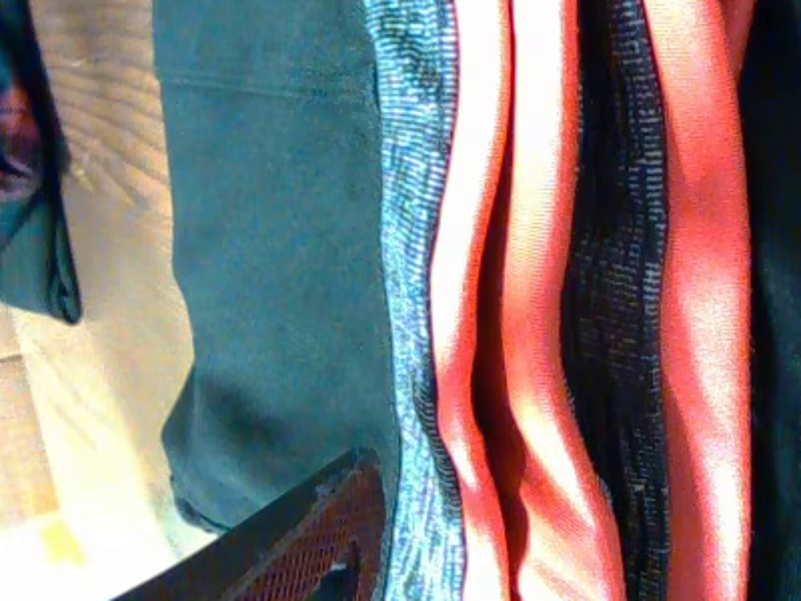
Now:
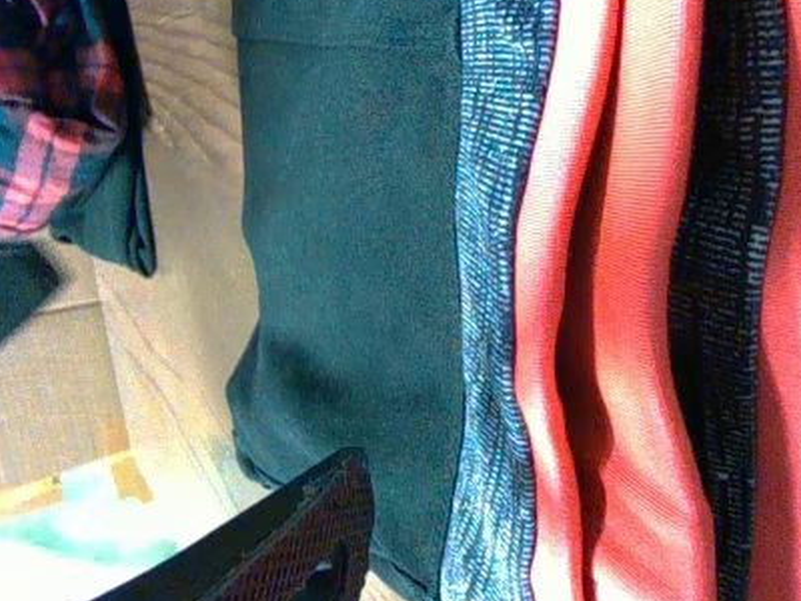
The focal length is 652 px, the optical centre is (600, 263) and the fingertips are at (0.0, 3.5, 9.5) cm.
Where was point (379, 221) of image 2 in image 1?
[310, 263]
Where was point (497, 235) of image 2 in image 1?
[414, 282]
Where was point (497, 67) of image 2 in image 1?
[410, 122]
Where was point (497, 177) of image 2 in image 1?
[412, 227]
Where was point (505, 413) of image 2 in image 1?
[432, 446]
